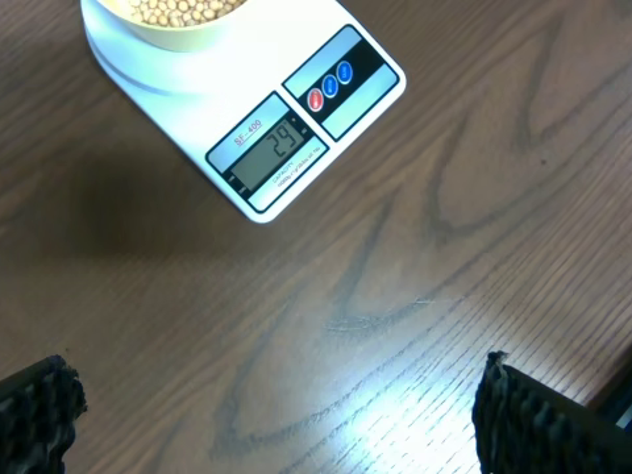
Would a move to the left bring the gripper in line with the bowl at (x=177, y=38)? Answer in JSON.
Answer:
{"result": true}
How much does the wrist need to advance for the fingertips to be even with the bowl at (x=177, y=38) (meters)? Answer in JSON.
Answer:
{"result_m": 0.200}
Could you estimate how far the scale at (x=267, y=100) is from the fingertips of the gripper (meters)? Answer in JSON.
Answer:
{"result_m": 0.235}
